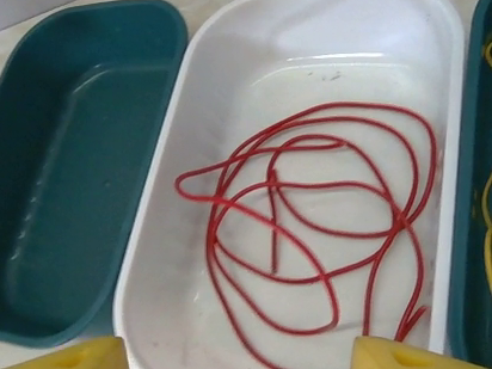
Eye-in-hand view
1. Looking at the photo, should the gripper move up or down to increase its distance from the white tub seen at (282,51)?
Down
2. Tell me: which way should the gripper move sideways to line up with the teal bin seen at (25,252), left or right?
Left
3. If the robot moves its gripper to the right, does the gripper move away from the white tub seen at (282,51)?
No
